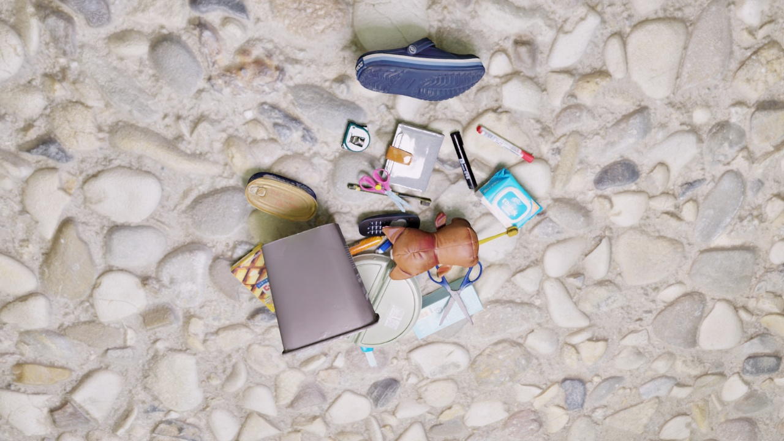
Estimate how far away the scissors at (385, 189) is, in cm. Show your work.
Edge pixels: (372, 171), (404, 212)
Real span parallel to the image plane ≈ 10.8 cm
Span in pixels = sqrt((404 - 372)^2 + (212 - 171)^2) = 52 px
Focal length ≈ 560 px
Distance = focal length * real span / span in pixels = 560 * 10.8 / 52 = 116.3 cm
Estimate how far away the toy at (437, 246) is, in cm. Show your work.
Edge pixels: (391, 257), (477, 234)
Real span parallel to the image plane ≈ 18.9 cm
Span in pixels = sqrt((477 - 391)^2 + (257 - 234)^2) = 89 px
Distance = focal length * real span / span in pixels = 560 * 18.9 / 89 = 118.9 cm
